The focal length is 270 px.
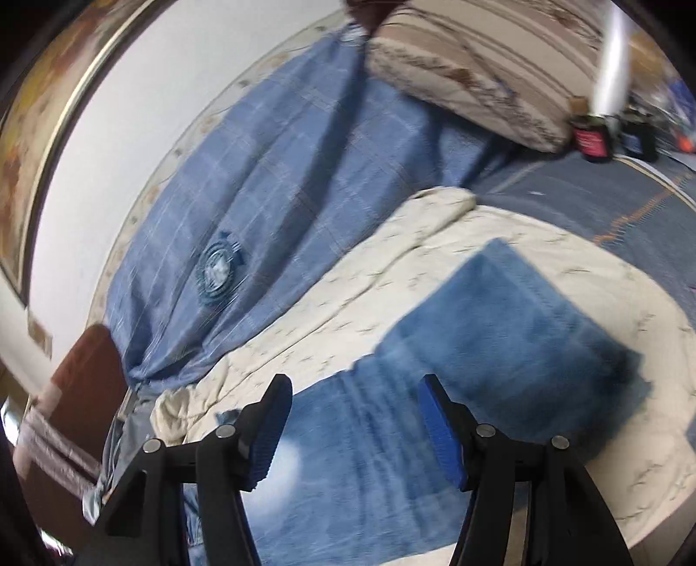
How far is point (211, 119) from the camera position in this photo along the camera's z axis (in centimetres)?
58.0

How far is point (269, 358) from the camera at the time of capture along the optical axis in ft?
1.394

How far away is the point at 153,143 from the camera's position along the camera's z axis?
569mm

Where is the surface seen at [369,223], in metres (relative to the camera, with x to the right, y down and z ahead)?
(0.029, -0.137, 0.421)

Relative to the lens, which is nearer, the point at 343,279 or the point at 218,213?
the point at 343,279

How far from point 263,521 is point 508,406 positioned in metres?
0.251

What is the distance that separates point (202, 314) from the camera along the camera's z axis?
505 mm

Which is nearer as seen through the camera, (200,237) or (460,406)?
(460,406)

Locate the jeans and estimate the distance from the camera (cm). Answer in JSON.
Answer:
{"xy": [500, 349], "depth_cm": 16.0}

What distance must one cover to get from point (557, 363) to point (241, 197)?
1.798 feet

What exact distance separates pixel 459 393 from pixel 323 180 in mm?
402

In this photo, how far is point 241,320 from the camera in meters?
0.514

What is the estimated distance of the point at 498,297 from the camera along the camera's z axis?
175 mm

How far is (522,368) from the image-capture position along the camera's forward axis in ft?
0.471

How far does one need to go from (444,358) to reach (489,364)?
0.034 metres

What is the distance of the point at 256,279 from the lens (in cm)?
47.6

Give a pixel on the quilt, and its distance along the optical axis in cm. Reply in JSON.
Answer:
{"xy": [435, 235], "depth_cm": 30.9}

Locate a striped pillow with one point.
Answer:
[469, 65]

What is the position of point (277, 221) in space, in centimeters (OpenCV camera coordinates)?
(-13.3, -15.4, 44.8)

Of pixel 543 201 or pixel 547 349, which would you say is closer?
pixel 547 349
